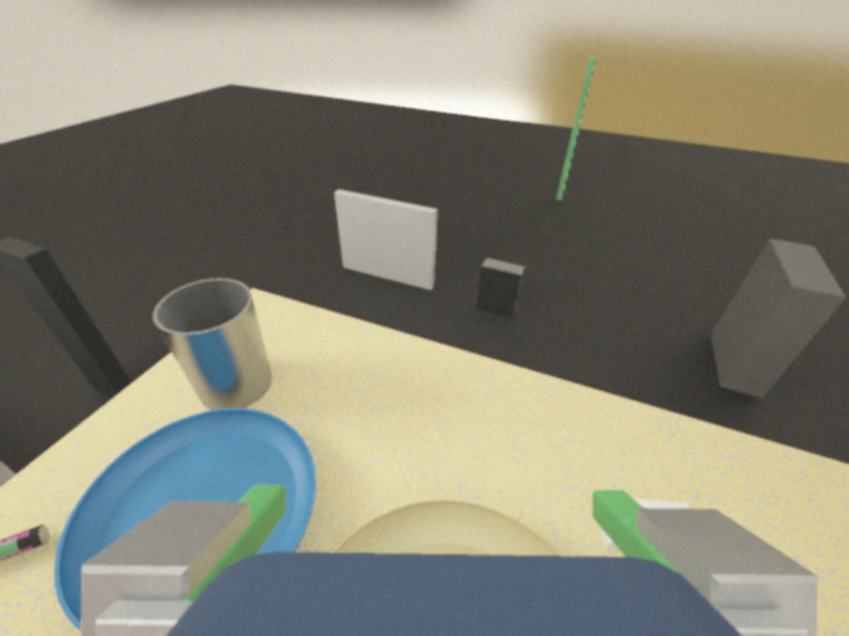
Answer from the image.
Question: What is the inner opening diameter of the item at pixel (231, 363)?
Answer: roughly 7cm

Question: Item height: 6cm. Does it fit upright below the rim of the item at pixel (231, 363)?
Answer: yep

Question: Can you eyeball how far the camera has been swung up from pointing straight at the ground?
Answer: roughly 50 deg

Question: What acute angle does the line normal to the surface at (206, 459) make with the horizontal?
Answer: roughly 90 deg

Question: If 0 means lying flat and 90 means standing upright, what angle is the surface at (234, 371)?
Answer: roughly 88 deg

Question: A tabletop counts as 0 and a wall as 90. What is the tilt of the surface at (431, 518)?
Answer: roughly 25 deg

